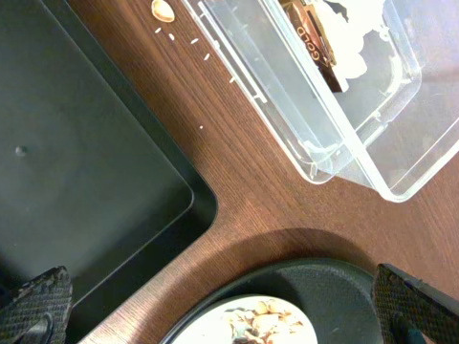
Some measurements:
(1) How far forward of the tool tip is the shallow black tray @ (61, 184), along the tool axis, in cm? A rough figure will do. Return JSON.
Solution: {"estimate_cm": 15}
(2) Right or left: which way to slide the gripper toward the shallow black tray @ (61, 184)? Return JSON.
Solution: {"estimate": "left"}
